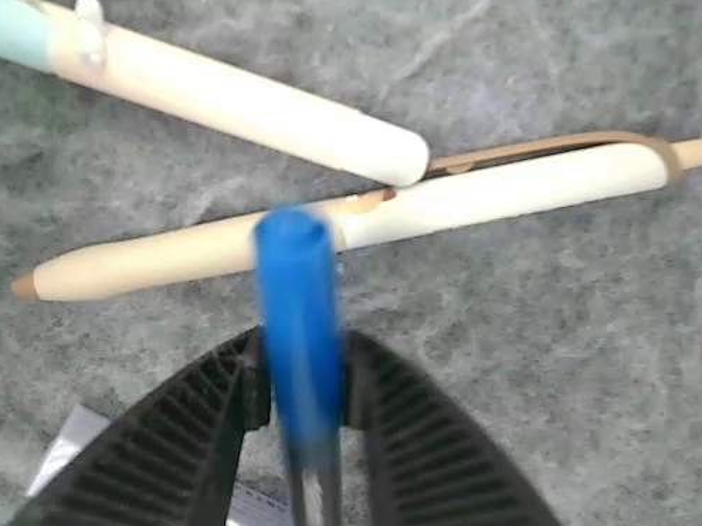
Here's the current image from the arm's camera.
I want the one farther from the camera, the spot at [88, 241] or the spot at [596, 512].
The farther one is the spot at [596, 512].
Need to know the nearer one: the spot at [40, 236] or the blue pen at [291, 263].
The blue pen at [291, 263], it seems.
Please report the distance between the lens and the spot at [549, 345]. Round it.
It's about 15 cm away.
Does the spot at [216, 363] fall at a range of less than 20 cm from the camera? Write 1 for yes and 0 for no.
1
